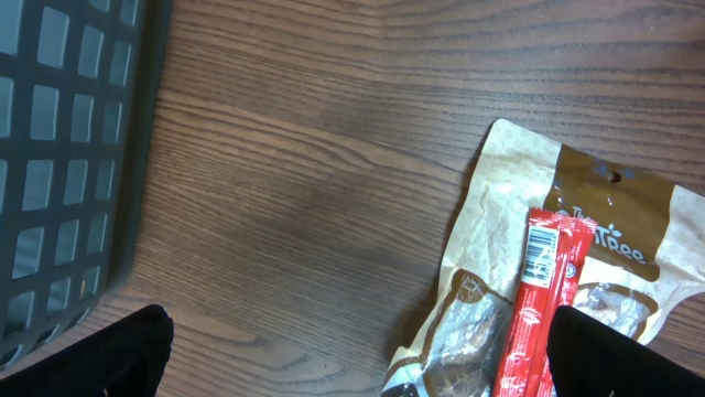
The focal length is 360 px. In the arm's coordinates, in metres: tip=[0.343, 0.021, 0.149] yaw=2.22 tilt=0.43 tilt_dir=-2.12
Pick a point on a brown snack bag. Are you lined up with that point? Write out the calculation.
Brown snack bag: pixel (642, 275)
Spot straight below the gripper: (389, 235)
Gap right in the image: about 0.148 m
Gap up in the image: about -0.015 m
Image right, in the arm's axes = (cos(yaw), sin(yaw)) = (cos(2.22), sin(2.22)) = (-0.605, 0.797)
Image up, in the arm's axes = (-sin(yaw), cos(yaw)) = (-0.797, -0.605)
Move = gap right * image right + gap up * image up = 0.148 * (-0.605, 0.797) + (-0.015) * (-0.797, -0.605) = (-0.078, 0.127) m
New position = tip + move = (0.343, 0.021) + (-0.078, 0.127) = (0.265, 0.148) m
Distance to move = sqrt((-0.078)^2 + 0.127^2) = 0.149 m
Lined up (within 0.02 m)? 0.149 >= 0.02, so no
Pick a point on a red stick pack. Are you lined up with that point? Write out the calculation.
Red stick pack: pixel (559, 238)
Spot straight below the gripper: (389, 235)
Gap right in the image: about 0.097 m
Gap up in the image: about 0.008 m
Image right, in the arm's axes = (cos(yaw), sin(yaw)) = (cos(2.22), sin(2.22)) = (-0.605, 0.797)
Image up, in the arm's axes = (-sin(yaw), cos(yaw)) = (-0.797, -0.605)
Move = gap right * image right + gap up * image up = 0.097 * (-0.605, 0.797) + 0.008 * (-0.797, -0.605) = (-0.065, 0.072) m
New position = tip + move = (0.343, 0.021) + (-0.065, 0.072) = (0.278, 0.093) m
Distance to move = sqrt((-0.065)^2 + 0.072^2) = 0.097 m
Lined up (within 0.02 m)? 0.097 >= 0.02, so no
